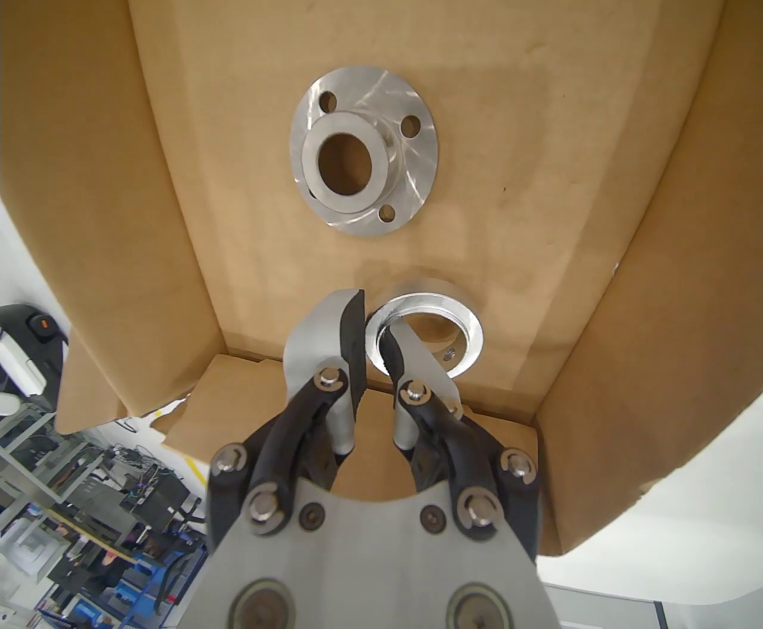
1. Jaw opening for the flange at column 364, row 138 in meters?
0.054 meters
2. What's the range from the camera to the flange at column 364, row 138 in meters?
0.084 meters
